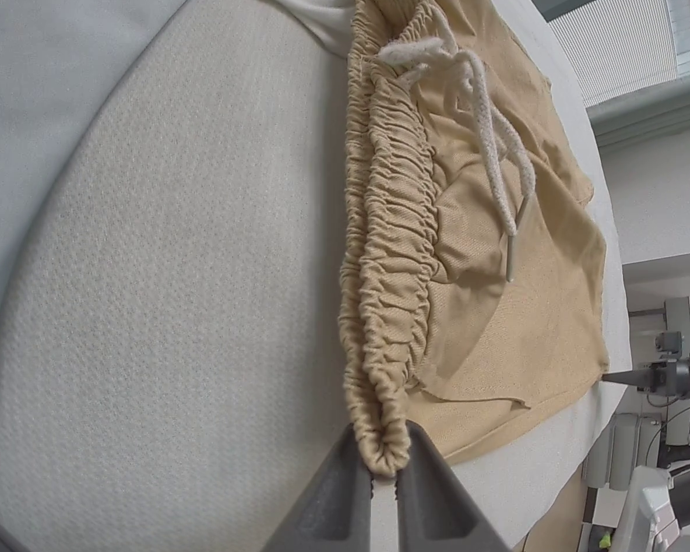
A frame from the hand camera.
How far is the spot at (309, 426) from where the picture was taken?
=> 91mm
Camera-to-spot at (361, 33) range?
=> 107mm
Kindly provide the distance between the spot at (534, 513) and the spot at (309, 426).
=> 262mm
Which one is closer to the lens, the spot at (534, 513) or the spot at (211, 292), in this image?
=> the spot at (211, 292)
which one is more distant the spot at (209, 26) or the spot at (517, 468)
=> the spot at (517, 468)
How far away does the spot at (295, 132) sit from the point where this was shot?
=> 107mm
